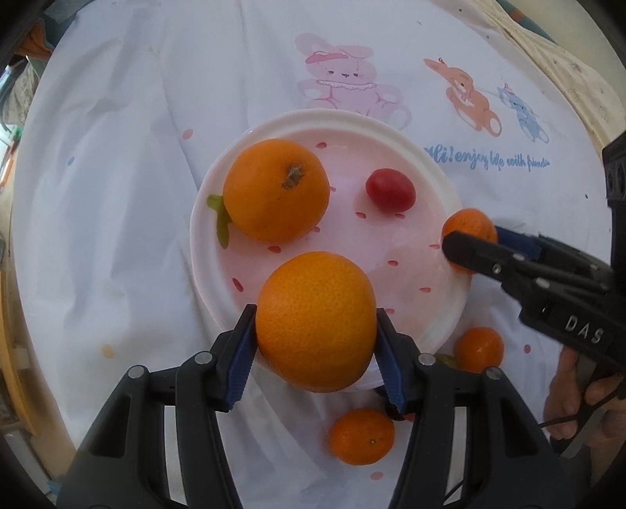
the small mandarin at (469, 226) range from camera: 12.6 cm
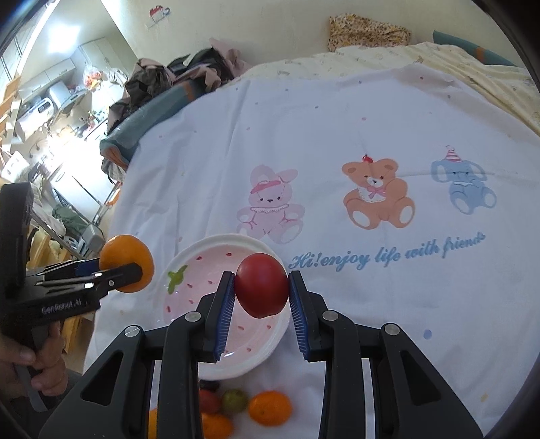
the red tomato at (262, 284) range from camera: 10.7 cm
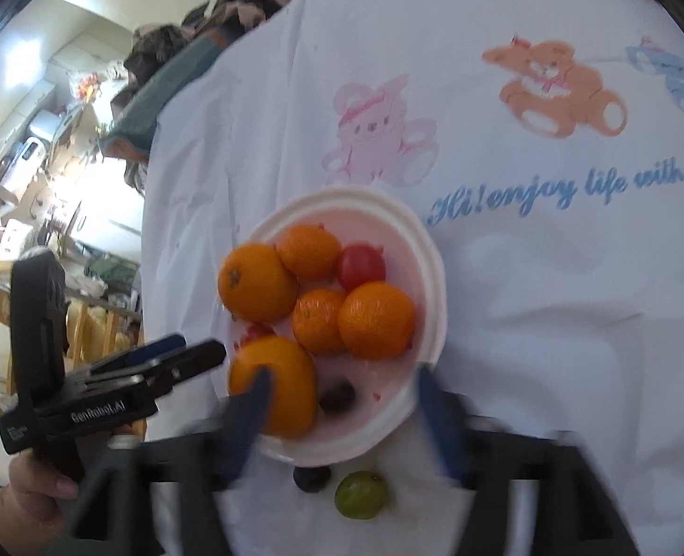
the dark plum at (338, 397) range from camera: 16.9 cm
